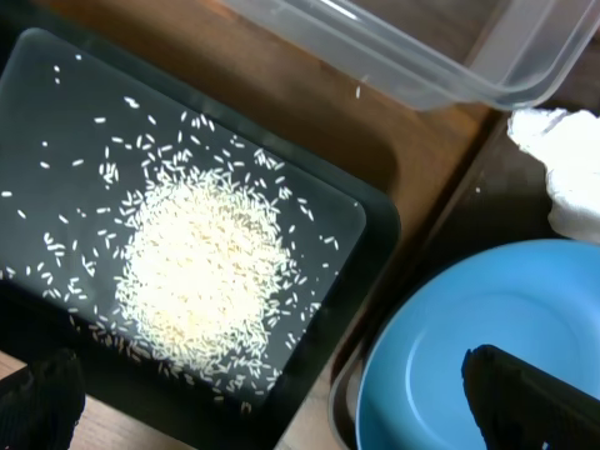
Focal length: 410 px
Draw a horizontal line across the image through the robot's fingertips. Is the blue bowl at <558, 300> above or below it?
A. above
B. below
A. above
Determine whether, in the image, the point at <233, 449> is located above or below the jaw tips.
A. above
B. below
B. below
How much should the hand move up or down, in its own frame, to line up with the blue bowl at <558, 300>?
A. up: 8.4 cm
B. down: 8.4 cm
B. down: 8.4 cm
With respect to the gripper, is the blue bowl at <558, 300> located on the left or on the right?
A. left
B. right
B. right
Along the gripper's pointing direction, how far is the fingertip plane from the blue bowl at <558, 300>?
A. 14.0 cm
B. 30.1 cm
A. 14.0 cm
